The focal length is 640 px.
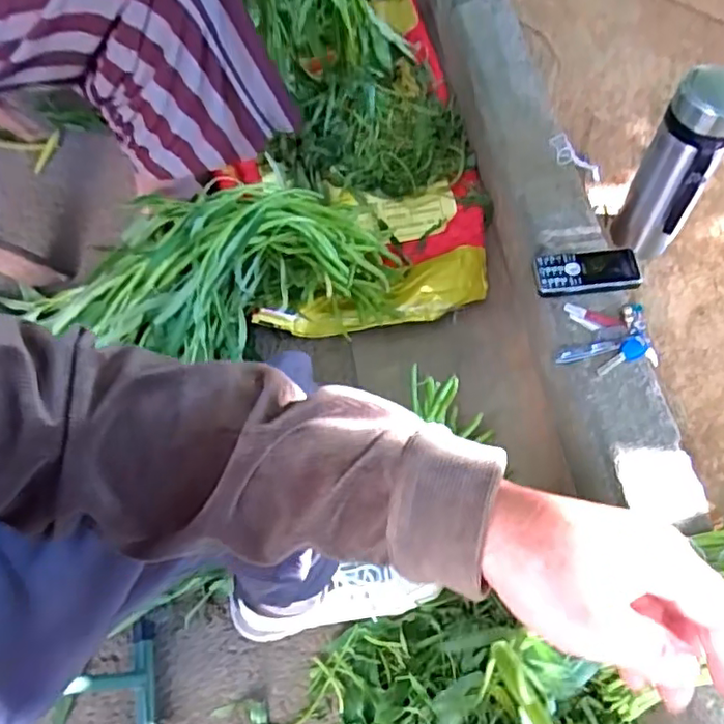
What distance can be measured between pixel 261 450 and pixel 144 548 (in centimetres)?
8.5

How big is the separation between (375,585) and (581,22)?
1025 millimetres

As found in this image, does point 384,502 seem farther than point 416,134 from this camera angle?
No

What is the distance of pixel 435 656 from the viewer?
27.40 inches

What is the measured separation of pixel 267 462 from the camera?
0.910 ft

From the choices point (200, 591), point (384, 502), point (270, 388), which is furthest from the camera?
point (200, 591)

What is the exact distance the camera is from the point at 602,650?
228mm

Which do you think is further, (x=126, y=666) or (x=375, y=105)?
(x=375, y=105)

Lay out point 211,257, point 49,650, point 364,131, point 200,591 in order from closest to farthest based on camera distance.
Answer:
point 49,650, point 200,591, point 211,257, point 364,131

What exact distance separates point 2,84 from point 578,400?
0.72 meters

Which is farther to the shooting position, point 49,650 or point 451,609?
point 451,609

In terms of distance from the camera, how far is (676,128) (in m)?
0.74

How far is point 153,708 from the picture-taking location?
69.9cm

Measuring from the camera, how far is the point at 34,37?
68.9cm

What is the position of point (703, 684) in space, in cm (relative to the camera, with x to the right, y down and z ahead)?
(31.4, 29.6, 53.7)

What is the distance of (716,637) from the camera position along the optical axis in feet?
0.81

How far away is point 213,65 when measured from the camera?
29.41 inches

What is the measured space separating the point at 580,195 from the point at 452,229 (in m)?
0.21

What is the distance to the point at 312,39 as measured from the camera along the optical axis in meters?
1.22

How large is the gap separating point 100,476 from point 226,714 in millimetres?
544

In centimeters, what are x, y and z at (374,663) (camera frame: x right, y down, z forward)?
(1.5, 35.1, 70.8)

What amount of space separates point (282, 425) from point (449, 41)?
3.398ft

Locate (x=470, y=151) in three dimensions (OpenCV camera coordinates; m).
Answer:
(0.181, -0.335, 1.080)
